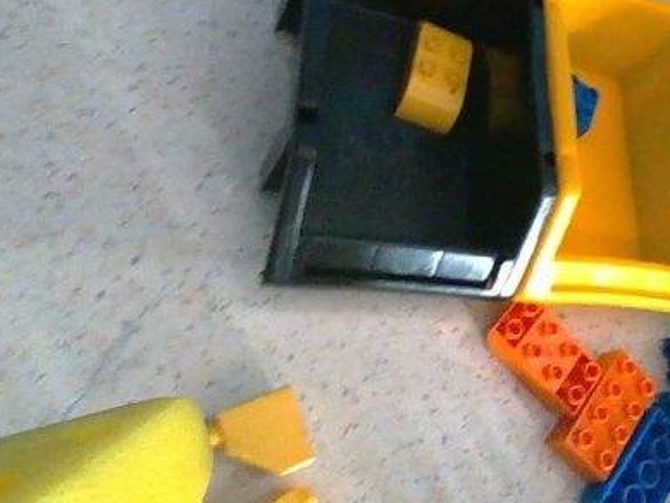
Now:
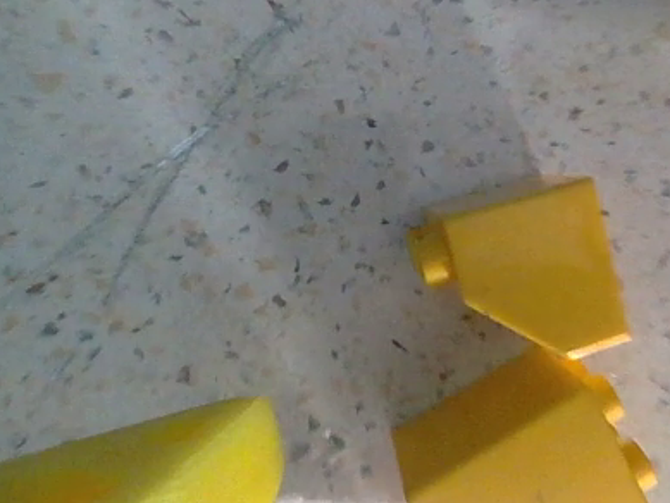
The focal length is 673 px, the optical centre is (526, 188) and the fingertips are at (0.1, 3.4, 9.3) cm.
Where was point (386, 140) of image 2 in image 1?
[186, 384]
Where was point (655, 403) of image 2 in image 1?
out of view
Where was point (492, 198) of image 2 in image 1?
[242, 401]
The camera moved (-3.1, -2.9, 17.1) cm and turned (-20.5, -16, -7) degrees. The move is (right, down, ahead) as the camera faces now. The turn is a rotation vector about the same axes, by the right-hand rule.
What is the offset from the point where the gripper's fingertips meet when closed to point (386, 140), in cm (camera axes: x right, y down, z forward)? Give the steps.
Match in image 1: (186, 384)
Lens distortion: small
Without the rotation = (186, 384) rotated by (20.5, 16, 7) degrees = (400, 104)
Shift in y = 104 − 140 = -36 px
Pixels from centre = 104 − 188 = -84 px
Depth = (focal length × move down − pixels from centre × move ahead) / shift = (673 × (-2.9) − (-84) × 17.1) / (-36) = (-1951.7 − (-1436.4)) / (-36) = -515.3 / (-36) = 14.3 cm
Right of the camera = (x − centre x) × depth / focal length = (386 − 526) × 14.3 / 673 = -3.0 cm
Down from the camera = (y − centre y) × depth / focal length = (140 − 188) × 14.3 / 673 = -1.0 cm
From the fingertips = (right, down, depth) − fingertips = (-3.0, -1.0, 14.3) − (0.1, 3.4, 9.3) = (-3.1, -4.4, 5.0) cm
If I closed now, would that point be between the fingertips? no
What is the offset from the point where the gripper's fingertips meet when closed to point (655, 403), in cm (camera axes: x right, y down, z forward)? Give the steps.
Match in image 1: out of view, so can't triangulate
Depth ≈ 16.3 cm
Right of the camera = (x − centre x) × depth / focal length = (655 − 526) × 16.3 / 673 = 3.1 cm
Down from the camera = (y − centre y) × depth / focal length = (403 − 188) × 16.3 / 673 = 5.2 cm
From the fingertips = (right, down, depth) − fingertips = (3.1, 5.2, 16.3) − (0.1, 3.4, 9.3) = (3.0, 1.8, 7.0) cm
If I closed now, would that point be between the fingertips? no
